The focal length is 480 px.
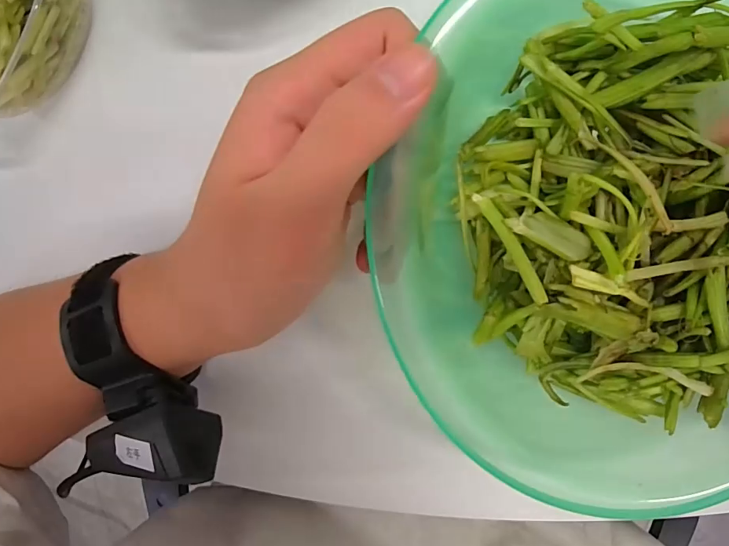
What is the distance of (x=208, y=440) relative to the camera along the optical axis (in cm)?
18.6

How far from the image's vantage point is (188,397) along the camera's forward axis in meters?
0.199

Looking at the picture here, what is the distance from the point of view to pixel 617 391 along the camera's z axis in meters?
0.185

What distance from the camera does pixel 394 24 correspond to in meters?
0.137

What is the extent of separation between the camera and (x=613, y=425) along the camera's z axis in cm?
17.9

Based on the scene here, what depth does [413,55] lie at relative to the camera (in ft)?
0.393
